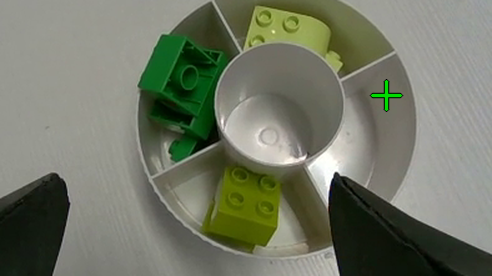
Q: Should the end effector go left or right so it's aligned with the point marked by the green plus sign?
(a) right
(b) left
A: (a)
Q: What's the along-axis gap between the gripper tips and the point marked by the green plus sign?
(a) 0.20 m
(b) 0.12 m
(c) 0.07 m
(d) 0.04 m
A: (b)
